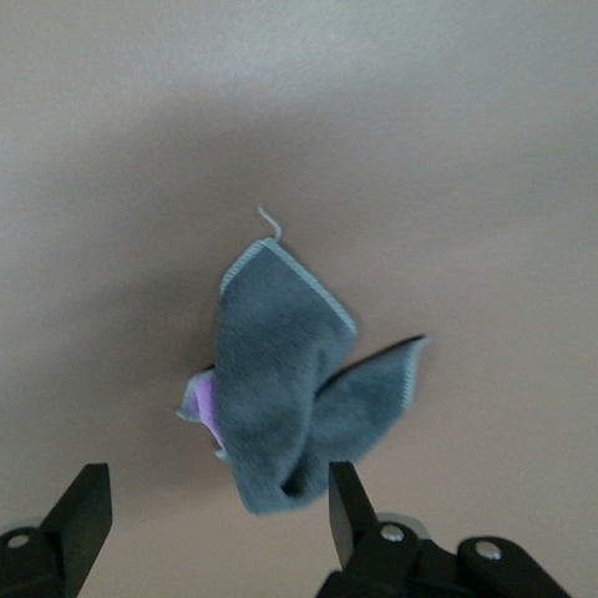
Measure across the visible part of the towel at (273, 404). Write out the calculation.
Physical size ≈ 12.8 cm
Opposite edges: (232, 469), (339, 305)
Apparent size = √((339 − 232)² + (469 − 305)²) = 196 px
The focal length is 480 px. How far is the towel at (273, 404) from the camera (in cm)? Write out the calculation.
Depth = focal length × physical size / apparent size = 480 × 12.8 / 196 = 31.3 cm
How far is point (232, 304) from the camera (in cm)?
30.9
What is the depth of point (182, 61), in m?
0.259
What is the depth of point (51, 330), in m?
0.324
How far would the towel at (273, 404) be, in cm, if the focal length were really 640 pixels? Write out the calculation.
Depth = focal length × physical size / apparent size = 640 × 12.8 / 196 = 41.8 cm
